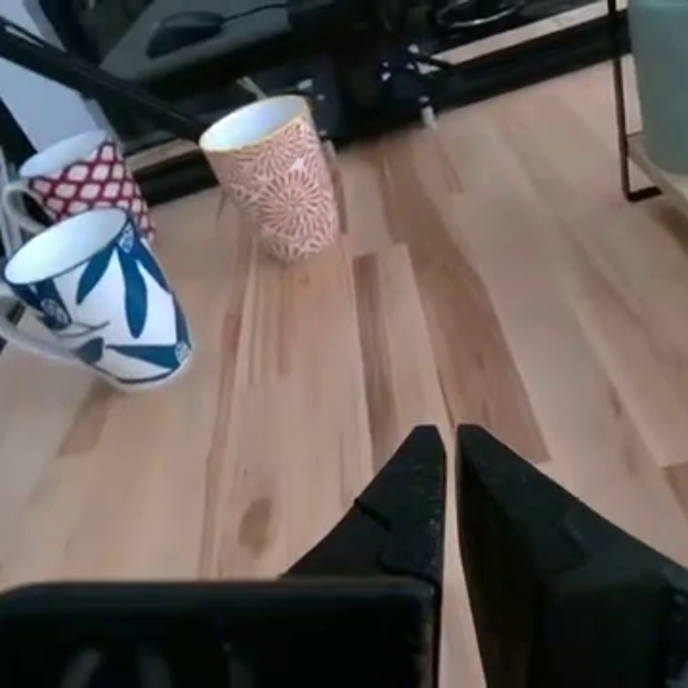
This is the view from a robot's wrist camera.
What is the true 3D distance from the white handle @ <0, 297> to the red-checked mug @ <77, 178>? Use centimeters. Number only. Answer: 17.4
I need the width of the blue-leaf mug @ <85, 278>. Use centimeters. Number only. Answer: 10.6
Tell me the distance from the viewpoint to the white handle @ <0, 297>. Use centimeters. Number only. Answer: 38.4
